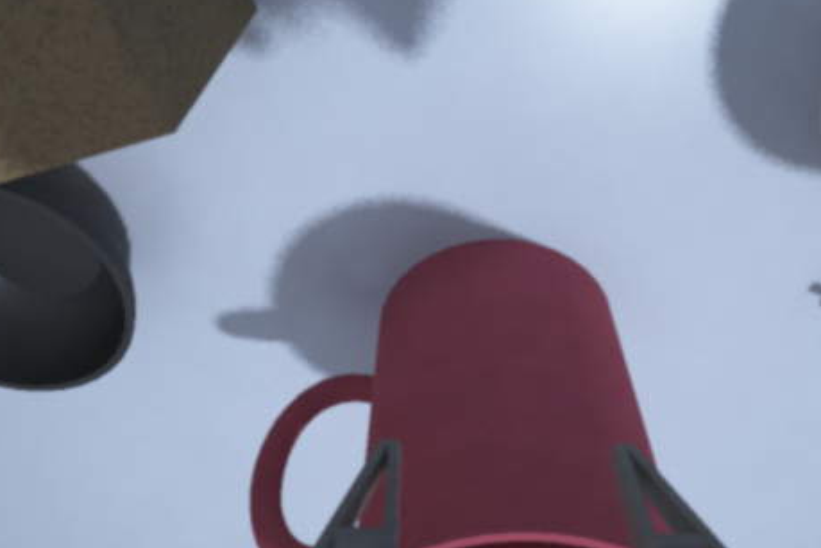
1. How much lateral travel brings the tool tip in line with the bowl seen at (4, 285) in mm?
Left by 169 millimetres
2. What's the approach distance from the fingertips to the mug seen at (487, 439) in mm?
44 millimetres
3. How far do I need to slide sideways to line up with the surface at (263, 228) in mm?
Left by 70 millimetres
4. What's the camera depth reading for the bowl in mm?
265 millimetres
5. Within 20 millimetres, is the end effector aimed at the mug seen at (487, 439)? Reply YES or NO.
NO
6. After a 20 millimetres push forward along its pointing axis, is the end effector still shy of the surface at (31, 111)? Reply YES or NO.
YES
7. How far is the surface at (263, 228) in front of your fingers, counting only the gripper's forward direction in mm?
128 millimetres
8. Should the hand be moved left or right to match up with the surface at (31, 111)?
Left
